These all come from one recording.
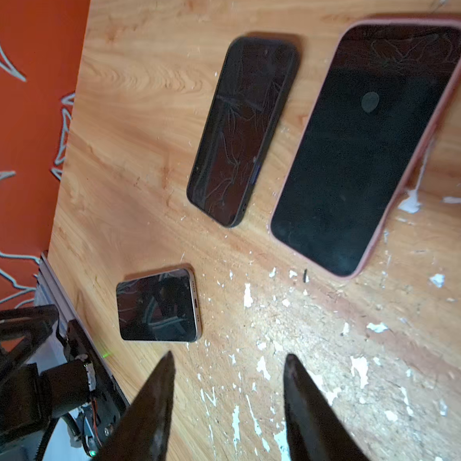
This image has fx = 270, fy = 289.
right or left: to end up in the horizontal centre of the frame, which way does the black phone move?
right
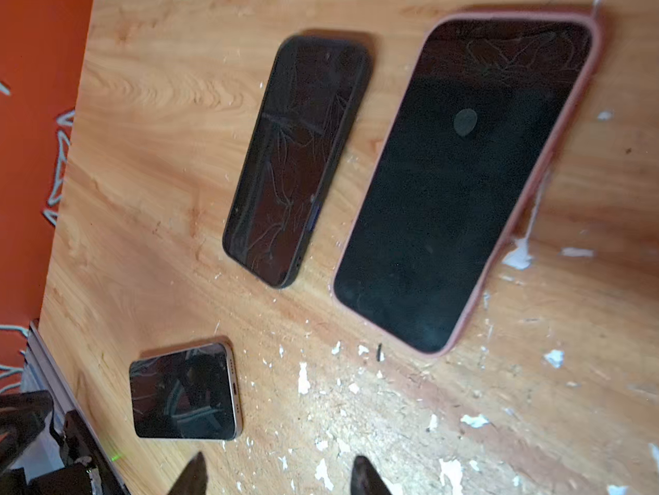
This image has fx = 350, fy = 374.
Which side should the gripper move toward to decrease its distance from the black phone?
left
